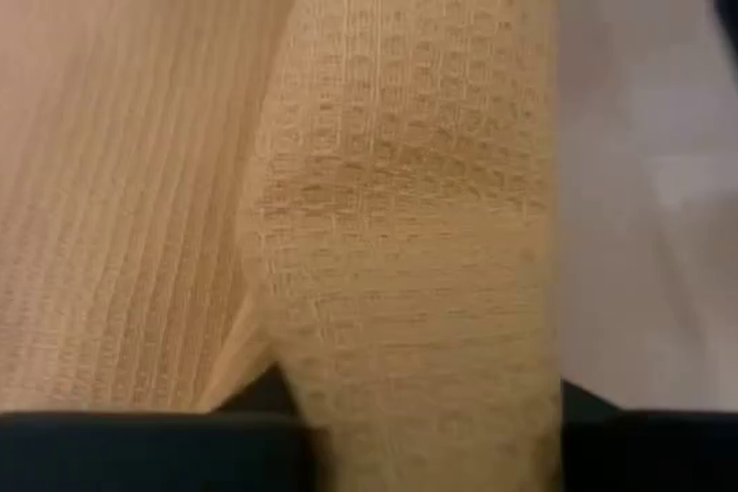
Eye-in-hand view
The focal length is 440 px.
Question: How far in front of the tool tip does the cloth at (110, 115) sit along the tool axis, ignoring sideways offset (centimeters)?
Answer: 2.0 centimeters

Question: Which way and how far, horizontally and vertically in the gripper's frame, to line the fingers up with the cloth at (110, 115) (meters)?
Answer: 0.070 meters left and 0.050 meters up

